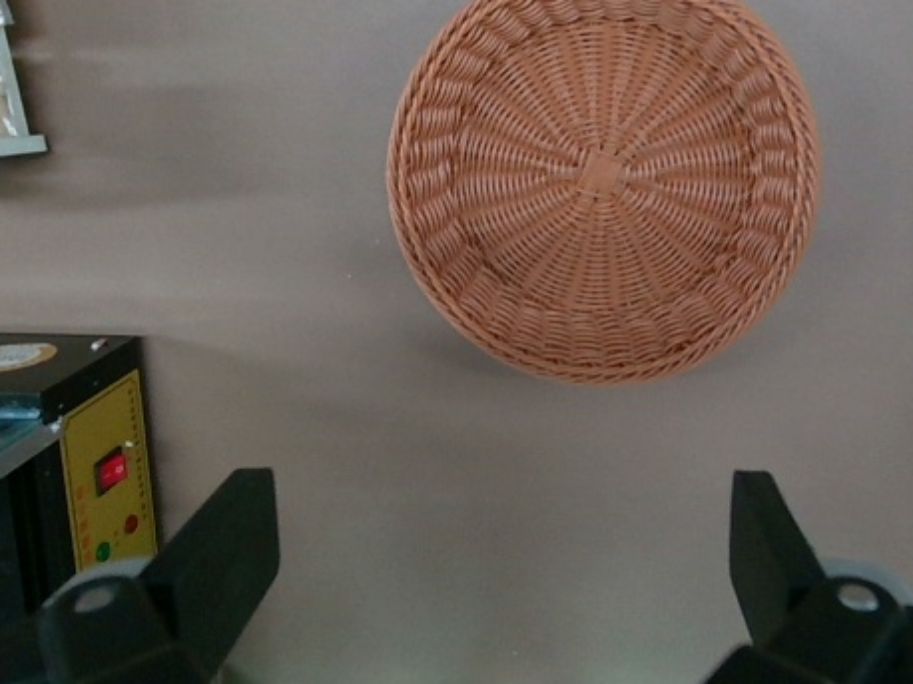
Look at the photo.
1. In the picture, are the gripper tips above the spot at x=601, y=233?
no
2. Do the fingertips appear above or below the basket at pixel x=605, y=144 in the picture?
below
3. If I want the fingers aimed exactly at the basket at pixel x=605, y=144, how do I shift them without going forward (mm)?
right by 41 millimeters, then up by 50 millimeters
